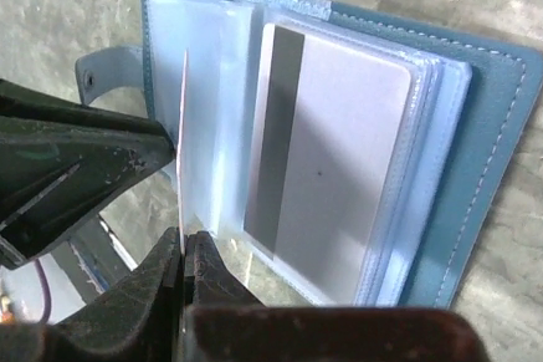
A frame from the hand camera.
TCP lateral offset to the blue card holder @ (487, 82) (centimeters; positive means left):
-6.9
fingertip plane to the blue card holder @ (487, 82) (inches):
0.3
